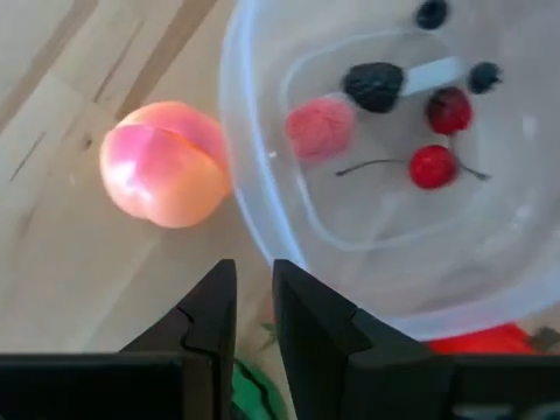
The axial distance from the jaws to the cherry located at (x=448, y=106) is 9 centimeters.
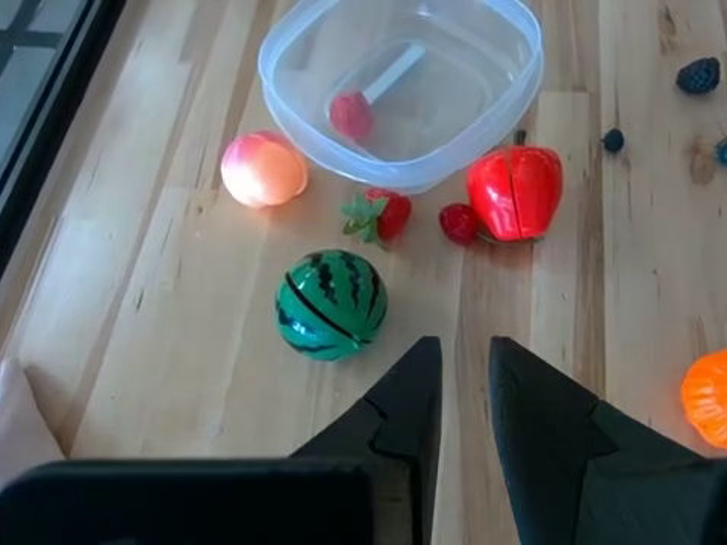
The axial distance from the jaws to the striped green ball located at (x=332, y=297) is 13 centimeters.
